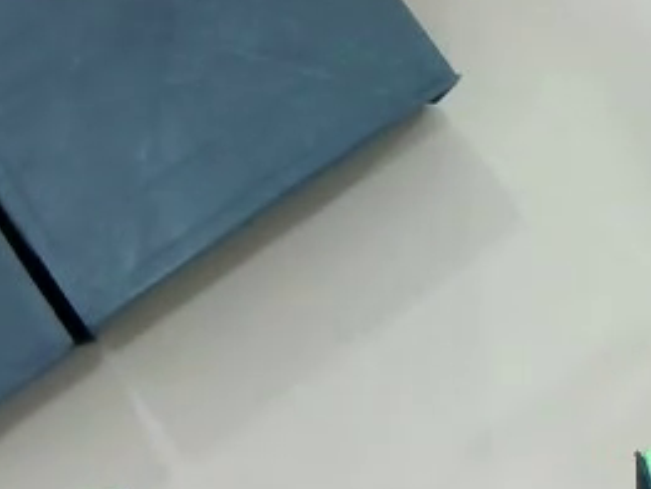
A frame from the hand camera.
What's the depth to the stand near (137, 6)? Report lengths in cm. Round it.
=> Roughly 42cm.
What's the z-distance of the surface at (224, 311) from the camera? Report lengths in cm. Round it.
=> I'd estimate 46cm.
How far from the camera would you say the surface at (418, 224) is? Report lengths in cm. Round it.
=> 47cm, roughly.
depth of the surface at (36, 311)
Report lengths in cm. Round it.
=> Roughly 39cm.
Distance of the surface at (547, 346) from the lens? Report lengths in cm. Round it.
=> Estimated at 45cm.
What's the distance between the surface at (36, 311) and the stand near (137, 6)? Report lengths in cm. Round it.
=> Straight line: 15cm.
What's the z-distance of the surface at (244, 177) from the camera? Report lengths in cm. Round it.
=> It's 41cm away.
